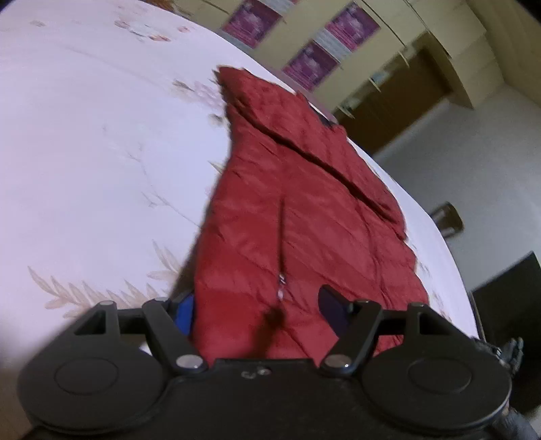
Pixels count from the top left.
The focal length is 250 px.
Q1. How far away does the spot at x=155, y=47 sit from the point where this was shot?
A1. 0.29 m

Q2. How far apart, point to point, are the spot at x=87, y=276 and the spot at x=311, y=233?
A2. 0.20 m

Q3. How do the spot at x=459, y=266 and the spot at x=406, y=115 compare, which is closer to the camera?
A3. the spot at x=459, y=266

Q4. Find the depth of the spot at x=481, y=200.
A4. 1.86 m

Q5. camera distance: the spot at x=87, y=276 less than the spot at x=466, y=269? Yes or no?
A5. yes

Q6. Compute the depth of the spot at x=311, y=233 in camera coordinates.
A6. 0.24 m

